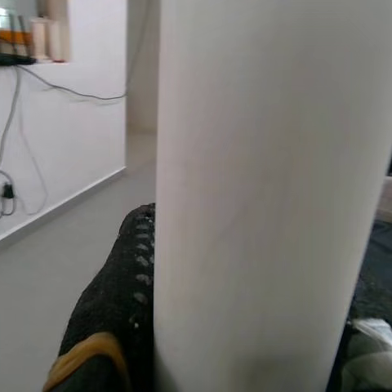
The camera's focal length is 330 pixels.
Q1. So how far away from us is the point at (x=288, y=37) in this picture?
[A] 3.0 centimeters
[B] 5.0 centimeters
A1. B

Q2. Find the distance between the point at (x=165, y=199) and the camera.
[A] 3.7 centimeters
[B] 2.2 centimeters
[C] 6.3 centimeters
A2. C

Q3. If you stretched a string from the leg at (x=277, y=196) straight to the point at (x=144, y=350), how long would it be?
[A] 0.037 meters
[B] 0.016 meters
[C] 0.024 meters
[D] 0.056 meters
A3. A

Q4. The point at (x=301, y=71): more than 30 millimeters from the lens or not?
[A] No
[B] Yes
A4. B

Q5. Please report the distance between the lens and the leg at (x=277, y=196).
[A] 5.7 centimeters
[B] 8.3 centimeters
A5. A

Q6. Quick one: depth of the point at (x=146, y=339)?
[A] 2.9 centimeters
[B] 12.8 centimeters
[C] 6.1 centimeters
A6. C

